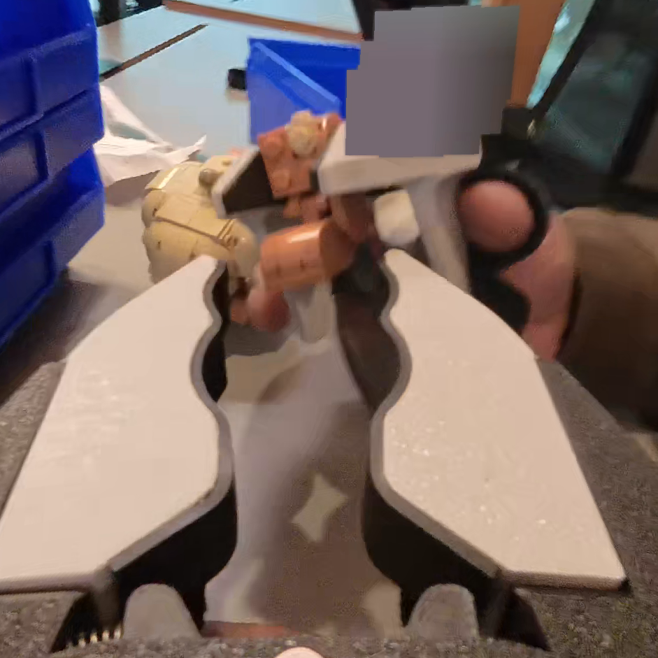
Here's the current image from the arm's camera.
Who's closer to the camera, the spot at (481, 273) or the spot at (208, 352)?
the spot at (208, 352)
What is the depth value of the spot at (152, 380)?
about 88 millimetres
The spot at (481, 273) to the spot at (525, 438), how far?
about 108 millimetres
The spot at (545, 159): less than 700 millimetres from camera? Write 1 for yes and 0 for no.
0
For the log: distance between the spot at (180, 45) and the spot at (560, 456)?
about 1319 millimetres
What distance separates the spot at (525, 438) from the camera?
about 81 millimetres
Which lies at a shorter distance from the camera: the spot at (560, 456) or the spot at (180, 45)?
the spot at (560, 456)
